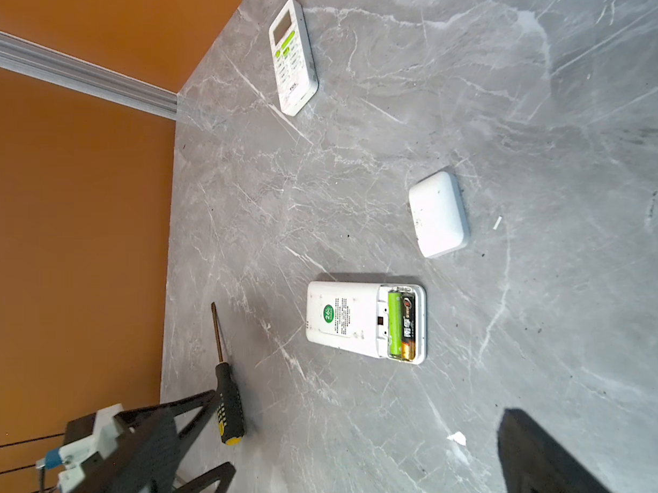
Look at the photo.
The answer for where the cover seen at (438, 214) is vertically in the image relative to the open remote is up.
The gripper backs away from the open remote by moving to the left.
